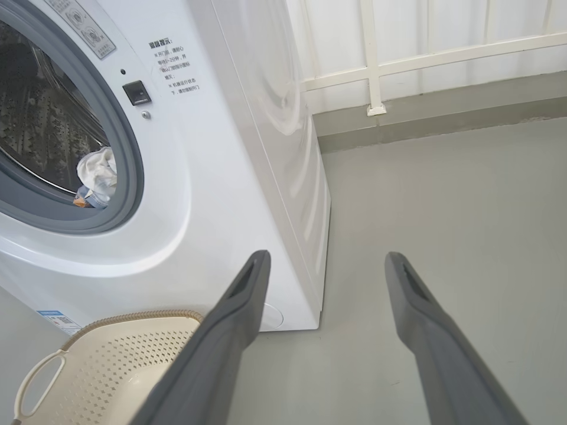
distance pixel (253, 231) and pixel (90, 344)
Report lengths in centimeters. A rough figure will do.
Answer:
41
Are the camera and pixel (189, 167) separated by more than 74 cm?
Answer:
No.
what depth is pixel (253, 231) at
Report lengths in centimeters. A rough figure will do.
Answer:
38
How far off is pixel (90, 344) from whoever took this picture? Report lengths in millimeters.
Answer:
544
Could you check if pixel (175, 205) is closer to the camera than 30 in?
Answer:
Yes.
